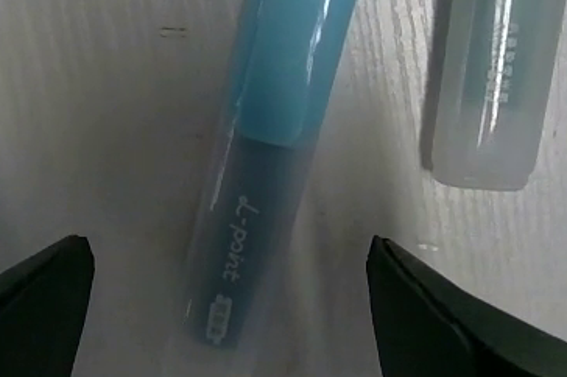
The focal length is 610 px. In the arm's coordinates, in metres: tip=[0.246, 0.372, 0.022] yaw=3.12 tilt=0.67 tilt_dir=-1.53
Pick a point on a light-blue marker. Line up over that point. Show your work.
Light-blue marker: pixel (262, 159)
Where the gripper would land: (228, 251)
Error right in the picture ≈ 0.007 m
Error up in the picture ≈ 0.024 m
Picture right, in the arm's axes = (cos(yaw), sin(yaw)) = (cos(3.12), sin(3.12)) = (-1.000, 0.022)
Picture up, in the arm's axes = (-sin(yaw), cos(yaw)) = (-0.022, -1.000)
Move = error right × picture right + error up × picture up = 0.007 × (-1.000, 0.022) + 0.024 × (-0.022, -1.000) = (-0.008, -0.024) m
Goal = tip + move = (0.246, 0.372) + (-0.008, -0.024) = (0.238, 0.348) m
Distance to move = √((-0.008)² + (-0.024)²) = 0.025 m
Lined up before moving (within 0.02 m)? 0.025 ≥ 0.02, so no
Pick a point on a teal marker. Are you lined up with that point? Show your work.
Teal marker: pixel (511, 3)
Where the gripper would land: (228, 251)
Error right in the picture ≈ 0.060 m
Error up in the picture ≈ 0.058 m
Picture right, in the arm's axes = (cos(yaw), sin(yaw)) = (cos(3.12), sin(3.12)) = (-1.000, 0.022)
Picture up, in the arm's axes = (-sin(yaw), cos(yaw)) = (-0.022, -1.000)
Move = error right × picture right + error up × picture up = 0.060 × (-1.000, 0.022) + 0.058 × (-0.022, -1.000) = (-0.061, -0.057) m
Goal = tip + move = (0.246, 0.372) + (-0.061, -0.057) = (0.185, 0.315) m
Distance to move = √((-0.061)² + (-0.057)²) = 0.083 m
Lined up (within 0.02 m)? 0.083 ≥ 0.02, so no
